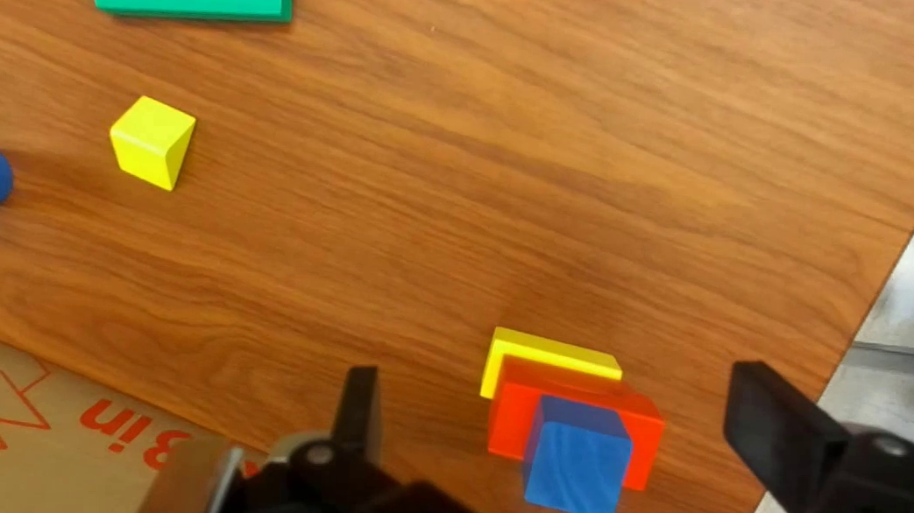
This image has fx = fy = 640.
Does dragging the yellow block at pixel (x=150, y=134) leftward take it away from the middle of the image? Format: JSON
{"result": "yes"}
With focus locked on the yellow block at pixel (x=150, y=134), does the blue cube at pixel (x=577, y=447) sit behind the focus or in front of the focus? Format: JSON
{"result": "in front of the focus"}
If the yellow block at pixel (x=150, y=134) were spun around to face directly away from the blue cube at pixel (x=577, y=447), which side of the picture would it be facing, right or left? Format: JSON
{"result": "left"}
